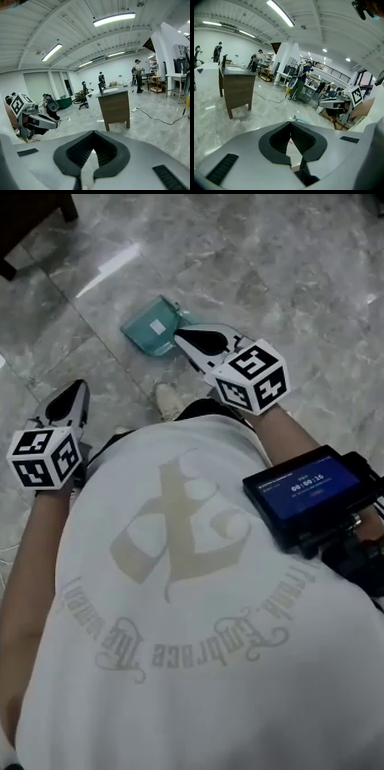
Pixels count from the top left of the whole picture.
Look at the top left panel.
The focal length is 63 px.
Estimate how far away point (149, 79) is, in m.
2.557
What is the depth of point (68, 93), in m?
5.041
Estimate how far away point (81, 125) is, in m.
1.618
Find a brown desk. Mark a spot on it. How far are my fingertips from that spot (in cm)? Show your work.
Where the fingertips would meet: at (90, 129), depth ≈ 10.7 cm
Brown desk: at (114, 106), depth ≈ 96.4 cm
Forward = object depth - fingertip depth = 96.4 - 10.7 = 85.7 cm
Right of the fingertips ≈ 32.5 cm
Down from the fingertips ≈ 5.2 cm
Total distance = sqrt(forward^2 + right^2 + down^2) = sqrt(85.7^2 + 32.5^2 + 5.2^2) = 91.8 cm
